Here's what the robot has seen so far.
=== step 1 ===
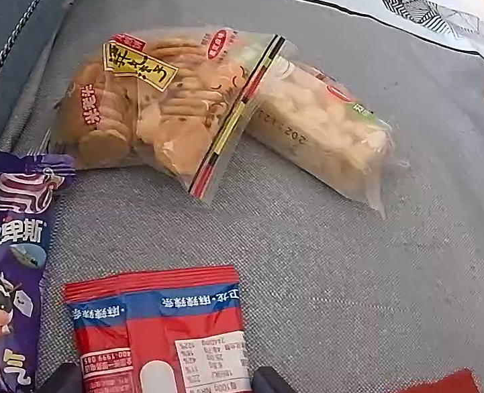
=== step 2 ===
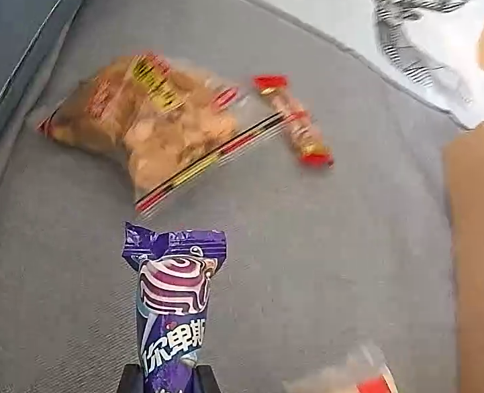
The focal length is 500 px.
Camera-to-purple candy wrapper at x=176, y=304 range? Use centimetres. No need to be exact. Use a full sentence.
The purple candy wrapper at x=176, y=304 is at a depth of 15 cm.

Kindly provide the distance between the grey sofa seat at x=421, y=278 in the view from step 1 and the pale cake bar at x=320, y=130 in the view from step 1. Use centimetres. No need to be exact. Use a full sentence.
The segment joining the grey sofa seat at x=421, y=278 in the view from step 1 and the pale cake bar at x=320, y=130 in the view from step 1 has a length of 8 cm.

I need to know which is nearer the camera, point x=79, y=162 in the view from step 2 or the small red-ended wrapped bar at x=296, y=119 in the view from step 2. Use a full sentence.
Looking at point x=79, y=162 in the view from step 2 and the small red-ended wrapped bar at x=296, y=119 in the view from step 2, what sits nearer the lens is point x=79, y=162 in the view from step 2.

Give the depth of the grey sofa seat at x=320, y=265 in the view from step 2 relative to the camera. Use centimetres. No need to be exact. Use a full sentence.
The grey sofa seat at x=320, y=265 in the view from step 2 appears at a camera distance of 28 cm.

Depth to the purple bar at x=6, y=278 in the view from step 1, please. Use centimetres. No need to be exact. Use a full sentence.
The distance from the camera to the purple bar at x=6, y=278 in the view from step 1 comes out to 15 cm.

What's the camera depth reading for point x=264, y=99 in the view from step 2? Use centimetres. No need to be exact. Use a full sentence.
The range from the camera to point x=264, y=99 in the view from step 2 is 33 cm.

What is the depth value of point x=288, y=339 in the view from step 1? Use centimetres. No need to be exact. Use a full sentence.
Seen from the camera, point x=288, y=339 in the view from step 1 lies at a depth of 19 cm.

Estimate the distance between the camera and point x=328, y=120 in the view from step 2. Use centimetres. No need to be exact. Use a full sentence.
The camera is separated from point x=328, y=120 in the view from step 2 by 35 cm.

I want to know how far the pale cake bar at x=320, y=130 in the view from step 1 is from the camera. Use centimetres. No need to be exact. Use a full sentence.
Measured from the camera, the pale cake bar at x=320, y=130 in the view from step 1 is 23 cm away.

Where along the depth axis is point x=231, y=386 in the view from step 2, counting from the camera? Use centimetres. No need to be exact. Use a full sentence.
The distance between the lens and point x=231, y=386 in the view from step 2 is 22 cm.

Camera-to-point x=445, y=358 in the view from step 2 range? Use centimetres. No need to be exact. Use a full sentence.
The picture puts point x=445, y=358 in the view from step 2 at a depth of 30 cm.

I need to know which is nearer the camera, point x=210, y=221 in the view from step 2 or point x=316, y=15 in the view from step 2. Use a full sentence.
Between point x=316, y=15 in the view from step 2 and point x=210, y=221 in the view from step 2, the nearer to the camera turns out to be point x=210, y=221 in the view from step 2.

